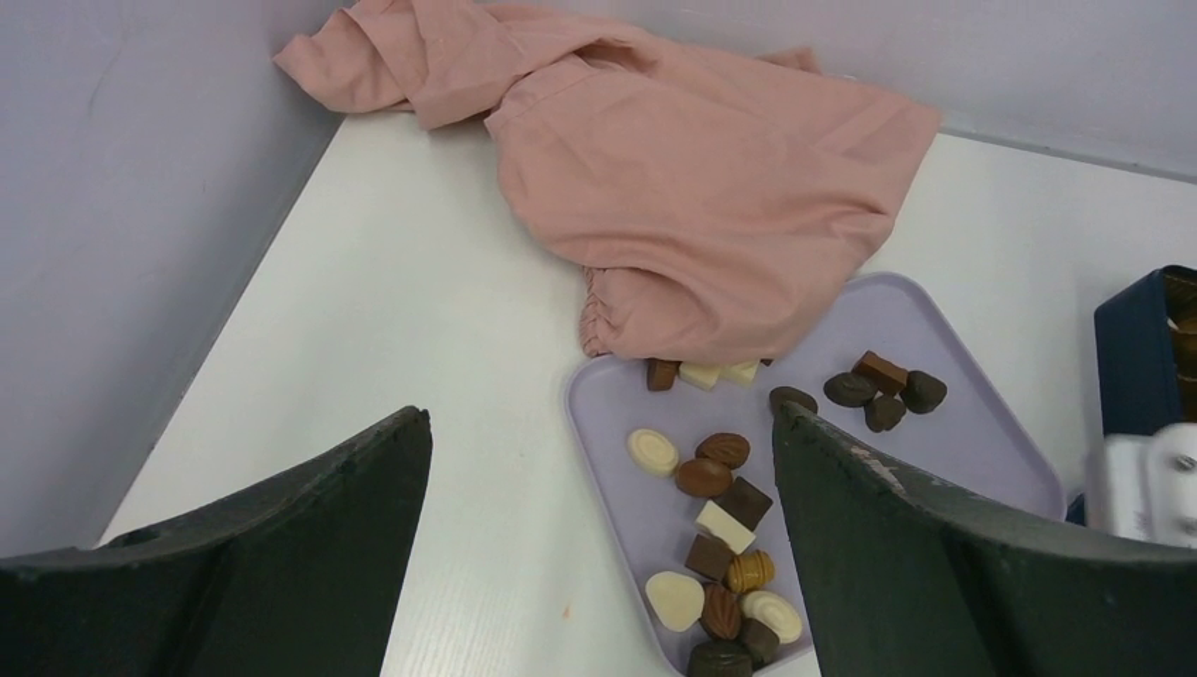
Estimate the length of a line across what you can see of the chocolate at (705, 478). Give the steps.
True size ≈ 3.8 cm
Edges: (674, 478), (733, 478)
Size in pixels = 733 - 674 = 59 px
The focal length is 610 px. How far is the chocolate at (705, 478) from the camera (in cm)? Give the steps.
Distance = focal length × true size / size in pixels = 610 × 3.8 / 59 = 39.3 cm
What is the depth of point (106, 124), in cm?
35.4
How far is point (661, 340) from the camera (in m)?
0.404
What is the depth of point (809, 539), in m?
0.120
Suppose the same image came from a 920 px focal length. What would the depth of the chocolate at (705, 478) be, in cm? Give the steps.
Distance = focal length × true size / size in pixels = 920 × 3.8 / 59 = 59.3 cm
